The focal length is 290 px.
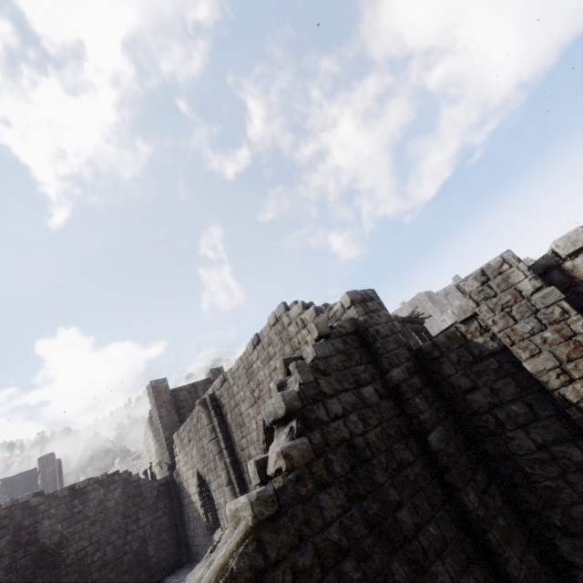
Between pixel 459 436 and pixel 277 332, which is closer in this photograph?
pixel 459 436

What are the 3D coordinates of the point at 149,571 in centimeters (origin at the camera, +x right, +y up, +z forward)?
(-812, -1607, 1672)

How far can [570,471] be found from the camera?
18.3 ft

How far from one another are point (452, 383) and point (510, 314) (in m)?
2.06

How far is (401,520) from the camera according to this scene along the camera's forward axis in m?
4.89

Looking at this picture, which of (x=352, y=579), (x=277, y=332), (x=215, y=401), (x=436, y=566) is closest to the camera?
(x=352, y=579)

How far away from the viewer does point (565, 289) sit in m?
5.88

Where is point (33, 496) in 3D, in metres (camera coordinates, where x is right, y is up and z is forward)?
(-14.33, -11.35, 16.17)

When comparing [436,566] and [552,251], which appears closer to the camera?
[436,566]

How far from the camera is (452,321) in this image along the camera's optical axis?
185 feet

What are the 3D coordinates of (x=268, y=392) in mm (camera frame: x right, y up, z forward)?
(-864, -3744, 10844)

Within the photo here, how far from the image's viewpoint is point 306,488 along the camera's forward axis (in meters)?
4.44

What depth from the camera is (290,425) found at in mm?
5168

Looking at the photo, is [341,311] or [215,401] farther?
[215,401]

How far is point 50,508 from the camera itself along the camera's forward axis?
16.2m

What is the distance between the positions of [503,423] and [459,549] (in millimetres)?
2613

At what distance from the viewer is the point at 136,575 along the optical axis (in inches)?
645

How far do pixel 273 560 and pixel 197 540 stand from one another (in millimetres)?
17667

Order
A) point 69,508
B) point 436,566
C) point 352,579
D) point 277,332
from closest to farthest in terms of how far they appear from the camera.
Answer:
1. point 352,579
2. point 436,566
3. point 277,332
4. point 69,508

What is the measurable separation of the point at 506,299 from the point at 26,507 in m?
24.2

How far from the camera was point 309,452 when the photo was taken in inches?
188

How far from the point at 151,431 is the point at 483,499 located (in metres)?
24.7

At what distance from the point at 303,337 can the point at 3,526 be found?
19496 mm
